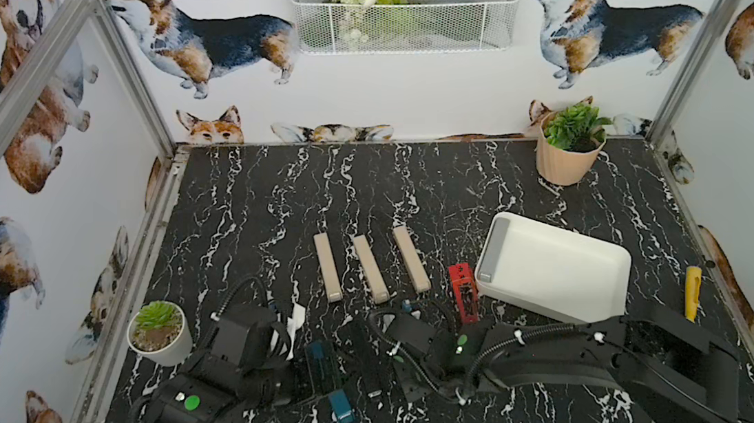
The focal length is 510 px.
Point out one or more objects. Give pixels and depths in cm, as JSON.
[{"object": "beige plier", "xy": [331, 273], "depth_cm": 98.3}, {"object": "small white potted succulent", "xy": [160, 332], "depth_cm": 84.8}, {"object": "teal plier", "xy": [343, 411], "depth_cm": 82.4}, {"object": "black plier", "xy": [373, 378], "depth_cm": 88.0}]
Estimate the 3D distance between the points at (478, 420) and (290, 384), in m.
0.35
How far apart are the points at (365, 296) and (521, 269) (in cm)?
31.5
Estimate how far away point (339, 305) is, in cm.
96.9
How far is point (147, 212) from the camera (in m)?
1.18
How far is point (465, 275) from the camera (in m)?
0.98
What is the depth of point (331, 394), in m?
0.66
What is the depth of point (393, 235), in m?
1.05
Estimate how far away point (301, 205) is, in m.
1.13
